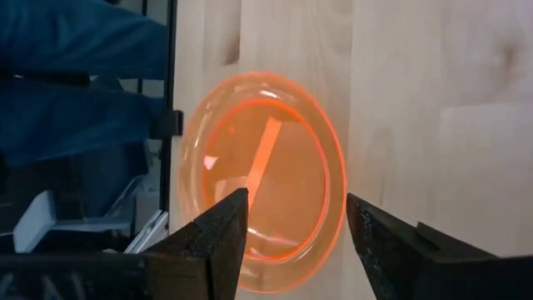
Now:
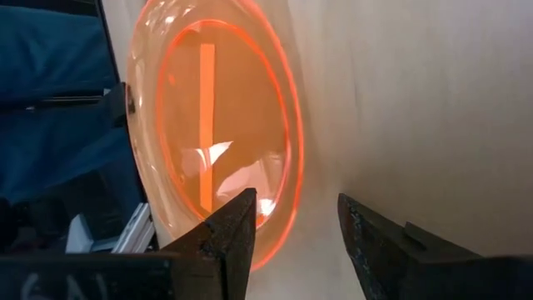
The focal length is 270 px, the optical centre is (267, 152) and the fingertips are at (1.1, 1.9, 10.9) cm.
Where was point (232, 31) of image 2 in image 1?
[301, 120]
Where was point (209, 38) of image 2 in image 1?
[280, 116]
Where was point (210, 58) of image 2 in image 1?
[274, 130]
